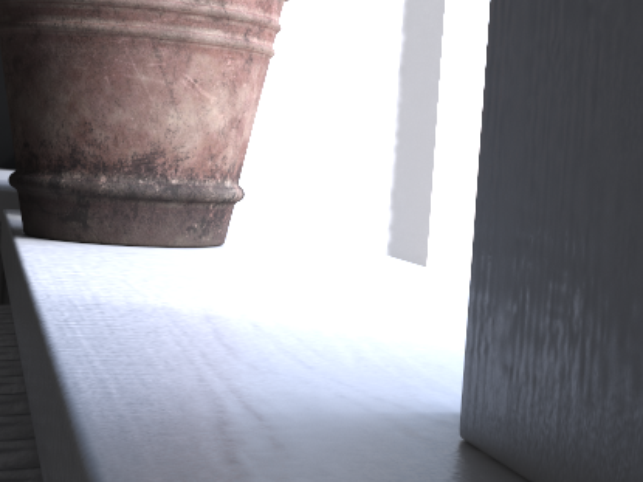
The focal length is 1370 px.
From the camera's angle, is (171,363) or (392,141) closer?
(171,363)

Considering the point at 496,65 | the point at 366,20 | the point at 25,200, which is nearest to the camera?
the point at 496,65

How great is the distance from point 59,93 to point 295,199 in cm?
61

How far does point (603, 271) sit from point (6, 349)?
3.37ft

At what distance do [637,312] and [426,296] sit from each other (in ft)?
2.56

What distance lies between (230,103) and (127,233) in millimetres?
189

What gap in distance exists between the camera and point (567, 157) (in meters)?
0.49

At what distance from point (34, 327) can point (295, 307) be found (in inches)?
8.4

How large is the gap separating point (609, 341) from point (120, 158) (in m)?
1.16

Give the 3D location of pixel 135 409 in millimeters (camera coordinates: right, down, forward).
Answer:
(-80, 73, 610)

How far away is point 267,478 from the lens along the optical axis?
50 centimetres

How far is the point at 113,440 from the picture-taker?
54 centimetres

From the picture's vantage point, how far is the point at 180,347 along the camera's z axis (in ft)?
2.65

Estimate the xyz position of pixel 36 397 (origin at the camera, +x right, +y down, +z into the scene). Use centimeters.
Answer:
(-17, 9, 85)

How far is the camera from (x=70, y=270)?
4.09 ft

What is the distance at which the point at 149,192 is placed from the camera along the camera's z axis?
1561 millimetres

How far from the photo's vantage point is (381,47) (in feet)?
6.96

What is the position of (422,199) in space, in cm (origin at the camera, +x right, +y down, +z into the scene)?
(16, -7, 216)

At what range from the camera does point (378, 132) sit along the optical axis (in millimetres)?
2132

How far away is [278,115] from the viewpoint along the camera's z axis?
6.86 ft

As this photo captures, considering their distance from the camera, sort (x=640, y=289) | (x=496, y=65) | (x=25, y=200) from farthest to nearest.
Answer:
(x=25, y=200)
(x=496, y=65)
(x=640, y=289)

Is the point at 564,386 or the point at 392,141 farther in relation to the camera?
the point at 392,141

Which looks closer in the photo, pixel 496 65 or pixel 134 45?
pixel 496 65
